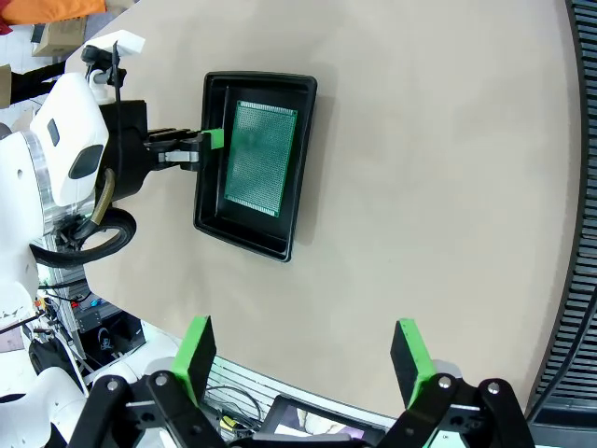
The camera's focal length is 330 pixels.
[request] How far off is the long black ribbed rack at pixel (582, 186) from the green speckled BCB at pixel (258, 157) in cm? Round it.
[reply] 32
[request] Looking at this picture, how long is the green speckled BCB in cm? Round it.
[reply] 12
